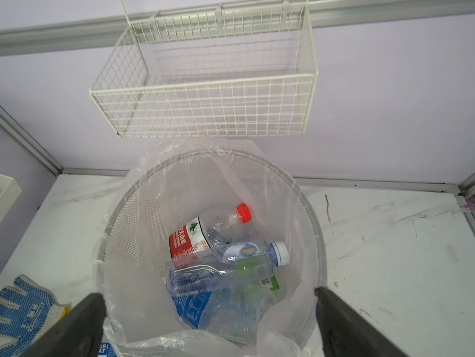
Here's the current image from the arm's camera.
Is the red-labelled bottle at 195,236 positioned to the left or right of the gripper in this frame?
left
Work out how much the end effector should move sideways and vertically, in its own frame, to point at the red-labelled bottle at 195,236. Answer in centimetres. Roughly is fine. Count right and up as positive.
(-2, -17)
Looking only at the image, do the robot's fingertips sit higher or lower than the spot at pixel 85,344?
higher
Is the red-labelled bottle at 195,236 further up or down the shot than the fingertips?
up
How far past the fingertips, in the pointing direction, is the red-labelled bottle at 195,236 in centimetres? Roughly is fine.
23
